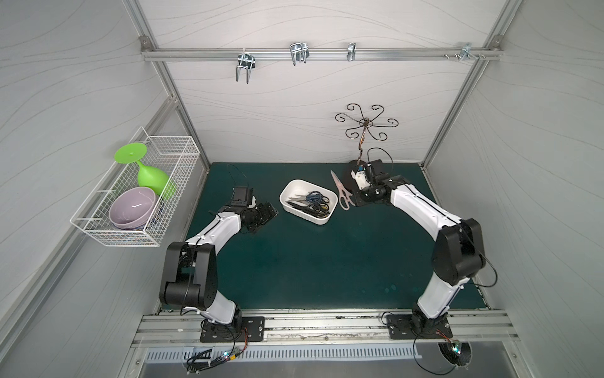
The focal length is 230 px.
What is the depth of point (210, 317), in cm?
57.1
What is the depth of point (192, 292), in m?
0.45
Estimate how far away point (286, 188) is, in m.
1.06
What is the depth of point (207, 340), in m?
0.73
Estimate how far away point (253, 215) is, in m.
0.79
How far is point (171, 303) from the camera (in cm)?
45.5
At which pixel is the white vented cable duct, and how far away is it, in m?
(169, 356), 0.712 m
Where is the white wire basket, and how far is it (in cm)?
(149, 183), 64.7 cm
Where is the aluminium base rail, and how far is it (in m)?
(177, 330), 0.766 m
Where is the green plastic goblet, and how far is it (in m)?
(159, 182), 0.641 m
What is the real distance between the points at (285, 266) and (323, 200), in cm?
33.6
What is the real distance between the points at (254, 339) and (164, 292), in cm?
41.4
